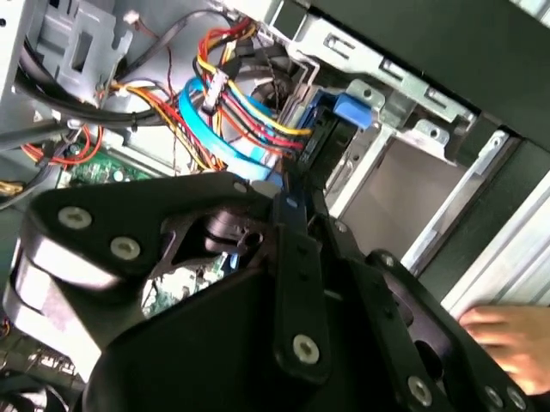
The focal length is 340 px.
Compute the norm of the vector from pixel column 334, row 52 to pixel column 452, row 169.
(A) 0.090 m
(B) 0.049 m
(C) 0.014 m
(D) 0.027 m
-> A
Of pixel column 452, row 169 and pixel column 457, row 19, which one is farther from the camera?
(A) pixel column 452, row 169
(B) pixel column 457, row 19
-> A
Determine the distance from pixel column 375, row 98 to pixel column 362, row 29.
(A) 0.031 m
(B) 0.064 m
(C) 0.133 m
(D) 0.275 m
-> A
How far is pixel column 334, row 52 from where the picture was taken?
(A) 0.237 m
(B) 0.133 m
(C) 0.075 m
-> B
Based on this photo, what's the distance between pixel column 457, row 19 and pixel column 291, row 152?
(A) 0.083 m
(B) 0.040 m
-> A
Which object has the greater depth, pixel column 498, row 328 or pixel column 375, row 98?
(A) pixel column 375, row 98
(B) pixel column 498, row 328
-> B
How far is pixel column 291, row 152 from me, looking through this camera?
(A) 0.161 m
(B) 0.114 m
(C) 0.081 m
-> A
